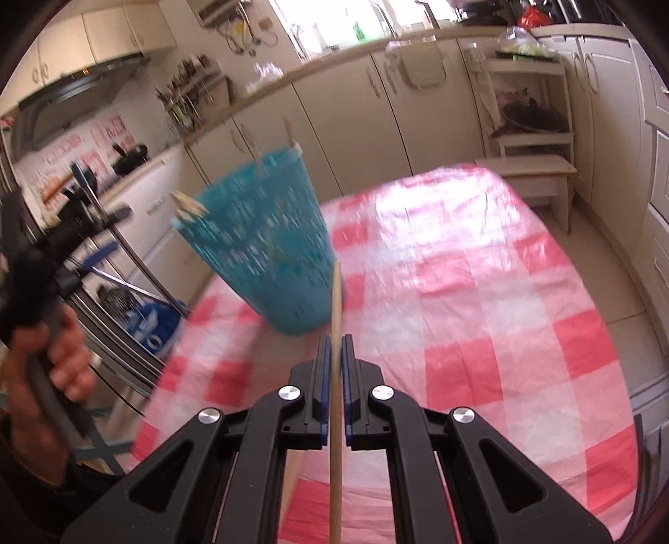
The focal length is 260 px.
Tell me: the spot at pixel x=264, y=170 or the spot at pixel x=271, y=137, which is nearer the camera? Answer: The spot at pixel x=264, y=170.
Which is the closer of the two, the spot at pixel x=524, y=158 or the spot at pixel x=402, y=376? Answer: The spot at pixel x=402, y=376.
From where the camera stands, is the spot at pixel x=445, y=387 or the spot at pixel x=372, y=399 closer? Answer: The spot at pixel x=372, y=399.
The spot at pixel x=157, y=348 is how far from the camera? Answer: About 660 mm.
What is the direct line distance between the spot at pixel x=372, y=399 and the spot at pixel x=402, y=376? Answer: About 124 mm.
